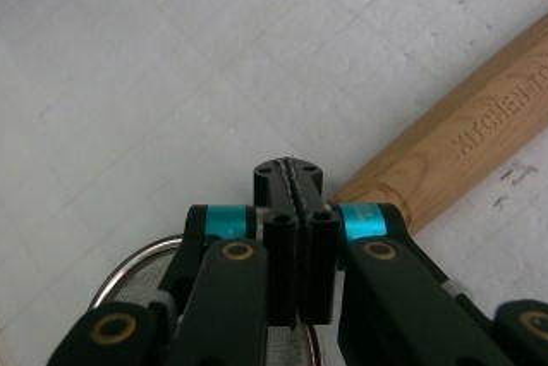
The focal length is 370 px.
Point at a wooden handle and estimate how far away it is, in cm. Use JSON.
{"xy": [533, 79], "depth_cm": 10.1}
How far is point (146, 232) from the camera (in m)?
0.127
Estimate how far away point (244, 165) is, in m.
0.125
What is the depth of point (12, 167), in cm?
14.8
